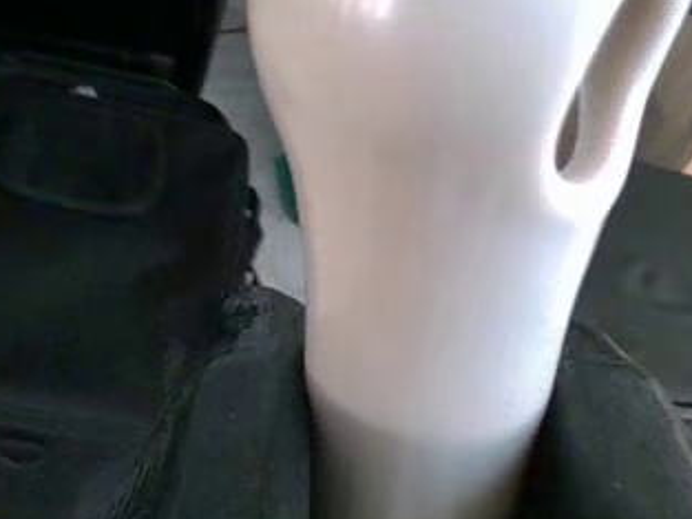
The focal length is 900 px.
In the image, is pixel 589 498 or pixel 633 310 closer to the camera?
pixel 589 498

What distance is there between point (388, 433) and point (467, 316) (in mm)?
13

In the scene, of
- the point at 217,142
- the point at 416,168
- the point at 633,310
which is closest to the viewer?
the point at 416,168

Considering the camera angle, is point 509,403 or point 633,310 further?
point 633,310

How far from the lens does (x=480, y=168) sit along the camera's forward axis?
59mm

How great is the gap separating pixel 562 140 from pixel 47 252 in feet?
2.658

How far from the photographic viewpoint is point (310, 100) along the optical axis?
0.061 m

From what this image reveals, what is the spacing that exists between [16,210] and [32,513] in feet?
0.933

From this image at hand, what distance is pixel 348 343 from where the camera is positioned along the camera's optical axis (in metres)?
0.068

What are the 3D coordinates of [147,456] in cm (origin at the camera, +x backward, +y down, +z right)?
(-6.8, 1.5, -1.5)

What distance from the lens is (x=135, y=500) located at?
63 millimetres

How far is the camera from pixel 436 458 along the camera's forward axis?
0.232ft

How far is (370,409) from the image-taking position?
0.227 ft

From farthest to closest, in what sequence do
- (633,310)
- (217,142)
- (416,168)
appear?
(217,142) → (633,310) → (416,168)

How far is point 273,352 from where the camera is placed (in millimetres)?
76

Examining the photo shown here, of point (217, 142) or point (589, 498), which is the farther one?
point (217, 142)

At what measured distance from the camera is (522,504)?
0.260 ft

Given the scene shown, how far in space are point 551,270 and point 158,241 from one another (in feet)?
2.707

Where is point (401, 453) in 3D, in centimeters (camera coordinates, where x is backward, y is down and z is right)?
(-7.1, 1.5, 0.4)

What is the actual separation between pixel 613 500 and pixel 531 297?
1.5cm

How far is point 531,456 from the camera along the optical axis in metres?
0.076

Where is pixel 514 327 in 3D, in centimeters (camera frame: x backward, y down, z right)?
(-6.5, 0.5, 1.2)

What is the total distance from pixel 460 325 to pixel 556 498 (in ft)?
0.055
